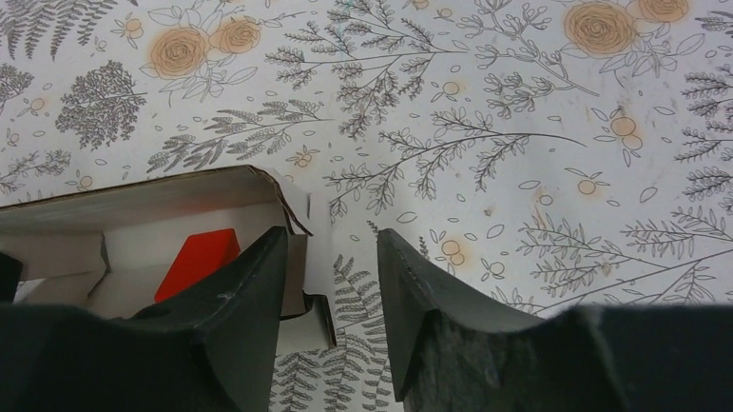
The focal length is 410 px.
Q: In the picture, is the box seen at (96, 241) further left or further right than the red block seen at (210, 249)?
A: left
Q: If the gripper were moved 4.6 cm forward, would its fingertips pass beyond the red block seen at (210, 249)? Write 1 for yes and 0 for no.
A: 1
